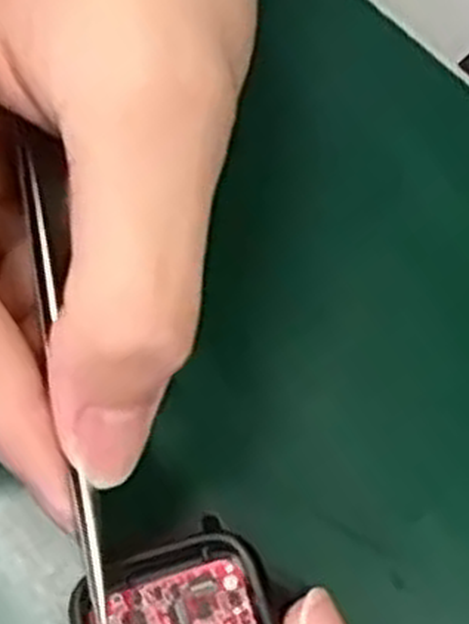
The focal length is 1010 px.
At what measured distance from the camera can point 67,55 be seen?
16.6cm

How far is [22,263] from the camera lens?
7.89 inches

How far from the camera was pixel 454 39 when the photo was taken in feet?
3.909

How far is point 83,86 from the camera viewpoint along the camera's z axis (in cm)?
16.5

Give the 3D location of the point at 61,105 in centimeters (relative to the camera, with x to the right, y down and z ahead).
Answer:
(-2.8, -3.2, 16.6)

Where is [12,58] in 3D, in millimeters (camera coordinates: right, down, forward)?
(-36, -40, 169)

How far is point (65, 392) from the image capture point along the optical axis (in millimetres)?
166

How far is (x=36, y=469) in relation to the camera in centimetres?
17.2

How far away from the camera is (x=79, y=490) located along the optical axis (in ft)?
0.573

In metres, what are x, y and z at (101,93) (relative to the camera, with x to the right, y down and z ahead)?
(-0.021, -0.034, 0.165)

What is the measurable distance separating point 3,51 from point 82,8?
1.4 cm

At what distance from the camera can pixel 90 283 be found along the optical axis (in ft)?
0.525

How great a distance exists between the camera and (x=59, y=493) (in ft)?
0.571
